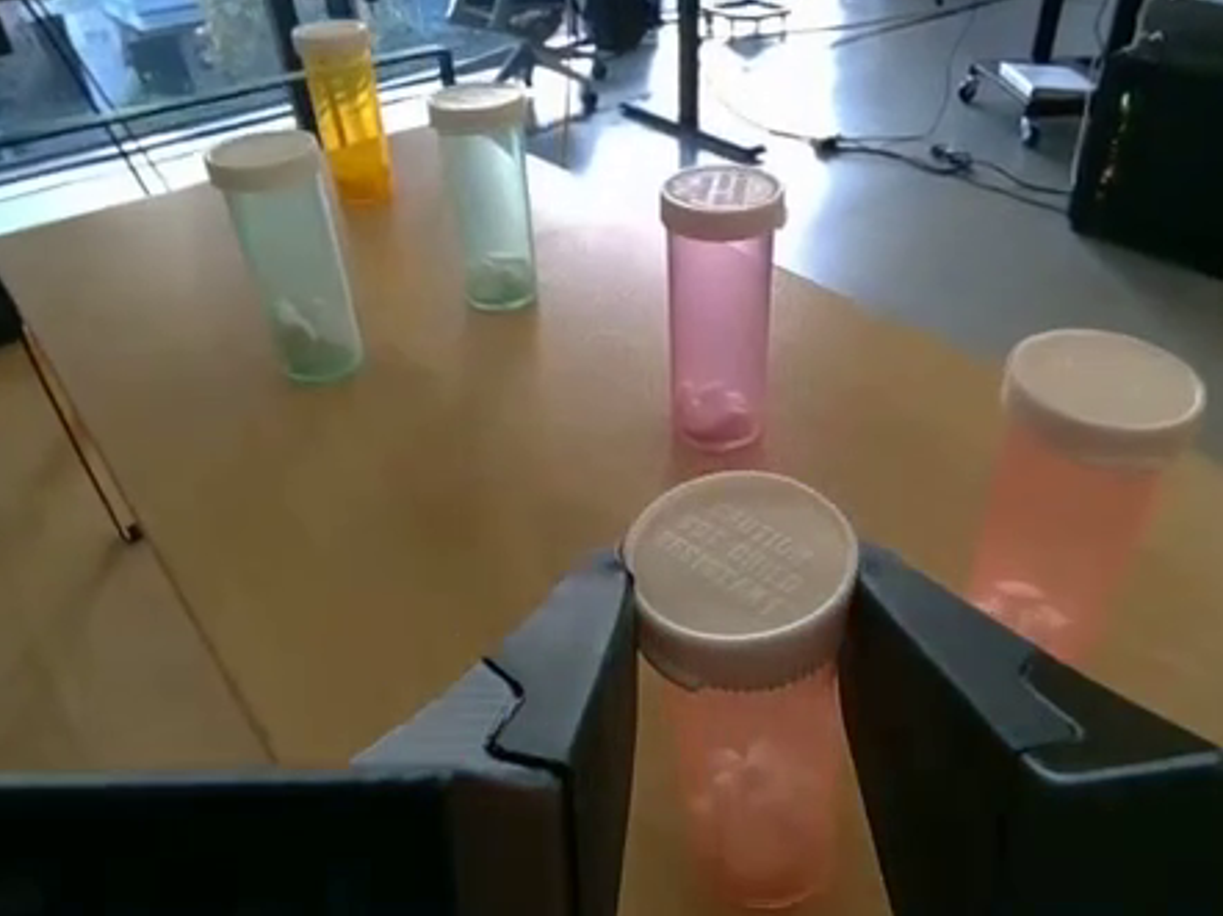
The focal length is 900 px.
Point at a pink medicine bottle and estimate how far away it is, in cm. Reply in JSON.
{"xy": [720, 200], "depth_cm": 18.2}
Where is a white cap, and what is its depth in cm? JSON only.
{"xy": [737, 546], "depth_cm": 9.7}
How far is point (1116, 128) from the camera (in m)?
2.320
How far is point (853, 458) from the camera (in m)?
0.215
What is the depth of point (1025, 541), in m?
0.138
